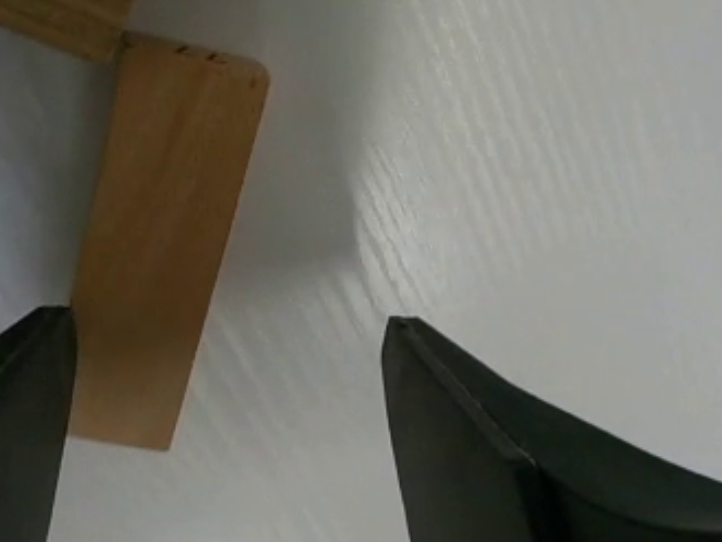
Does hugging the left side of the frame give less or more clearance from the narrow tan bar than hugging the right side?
less

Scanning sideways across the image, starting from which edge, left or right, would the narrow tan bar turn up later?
right

